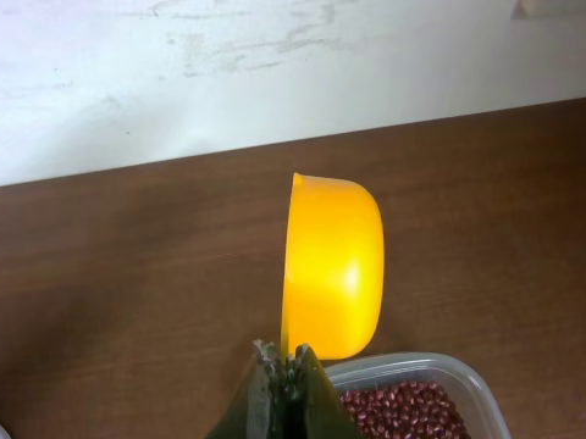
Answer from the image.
please estimate depth for the spot at pixel (27,209)
Report lengths in cm. -> 46.2 cm
Which is nearer in depth, the spot at pixel (376,393) or the spot at pixel (10,255)? -> the spot at pixel (376,393)
Estimate the true distance between the spot at pixel (484,344) and the spot at pixel (3,389). Report lengths in cm. -> 43.8 cm
